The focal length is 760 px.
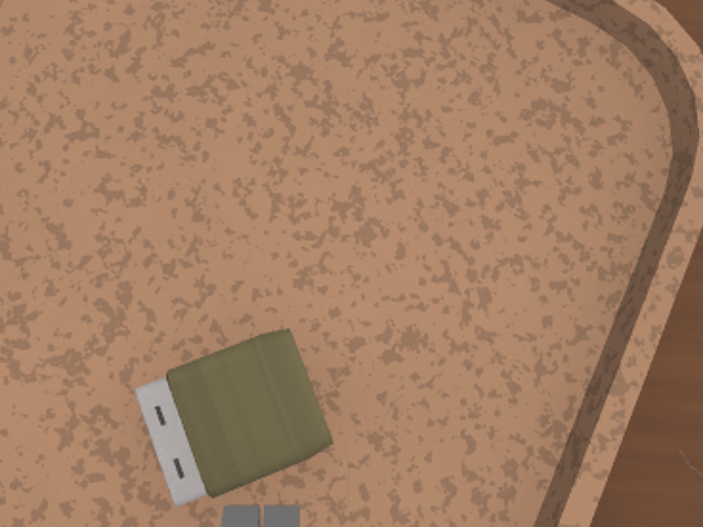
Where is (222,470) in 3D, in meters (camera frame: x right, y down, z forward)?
(-0.028, 0.044, 0.164)

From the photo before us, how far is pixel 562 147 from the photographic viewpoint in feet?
0.644

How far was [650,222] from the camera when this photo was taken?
0.196 meters

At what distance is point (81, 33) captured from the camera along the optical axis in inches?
7.26

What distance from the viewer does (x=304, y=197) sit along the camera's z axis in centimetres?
18.5

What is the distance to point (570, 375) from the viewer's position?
187 mm

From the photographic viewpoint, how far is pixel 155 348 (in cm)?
17.5

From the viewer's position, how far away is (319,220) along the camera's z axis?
0.607 feet

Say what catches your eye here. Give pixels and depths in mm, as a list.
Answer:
- plug (234, 417): 166 mm
- tray (148, 197): 180 mm

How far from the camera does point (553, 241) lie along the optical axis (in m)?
0.192

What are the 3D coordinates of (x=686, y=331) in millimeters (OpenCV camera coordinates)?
(83, 17, 196)
